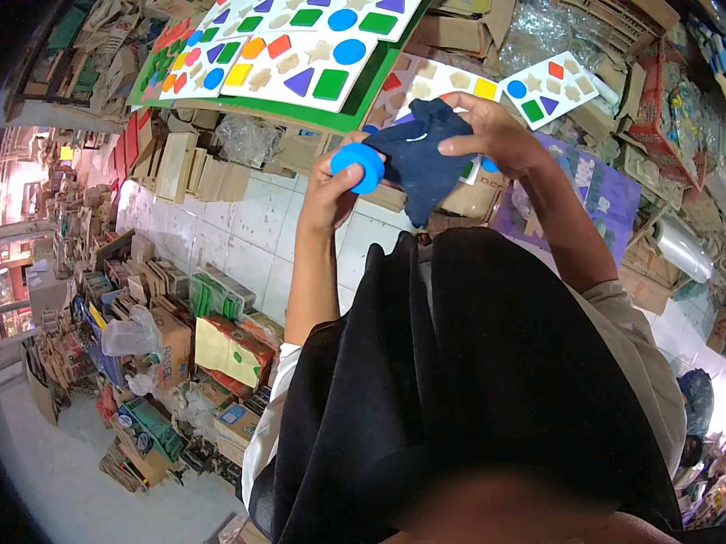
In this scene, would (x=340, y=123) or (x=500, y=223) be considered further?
(x=500, y=223)

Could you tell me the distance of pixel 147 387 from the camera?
1130 millimetres

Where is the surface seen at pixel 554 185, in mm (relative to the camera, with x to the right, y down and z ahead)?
(205, -96, 240)

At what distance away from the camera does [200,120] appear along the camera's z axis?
1.090 m

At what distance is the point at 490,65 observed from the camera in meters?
0.598

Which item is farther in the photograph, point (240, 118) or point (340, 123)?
point (240, 118)

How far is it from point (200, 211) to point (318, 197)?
2054mm

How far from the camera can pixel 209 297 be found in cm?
159.4

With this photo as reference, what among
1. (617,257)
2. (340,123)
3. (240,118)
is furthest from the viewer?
(240,118)

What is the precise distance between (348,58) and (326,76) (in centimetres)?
4.8

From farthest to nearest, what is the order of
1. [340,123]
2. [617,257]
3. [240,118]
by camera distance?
1. [240,118]
2. [617,257]
3. [340,123]

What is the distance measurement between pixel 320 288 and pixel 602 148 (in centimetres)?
113.0

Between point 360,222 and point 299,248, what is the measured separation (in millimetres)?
1181

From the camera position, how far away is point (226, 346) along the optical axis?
1506 mm

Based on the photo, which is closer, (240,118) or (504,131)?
(504,131)

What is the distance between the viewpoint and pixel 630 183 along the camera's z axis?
2.142ft

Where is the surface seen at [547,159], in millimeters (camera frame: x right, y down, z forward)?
(192, -121, 230)

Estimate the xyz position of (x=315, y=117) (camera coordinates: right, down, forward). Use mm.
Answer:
(-95, -290, 464)

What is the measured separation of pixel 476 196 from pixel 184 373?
6.200 ft

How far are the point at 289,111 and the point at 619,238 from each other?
121.5 centimetres

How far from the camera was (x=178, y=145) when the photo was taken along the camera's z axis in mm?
1208

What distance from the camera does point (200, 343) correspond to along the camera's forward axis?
1.485m

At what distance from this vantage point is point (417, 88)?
0.588 metres
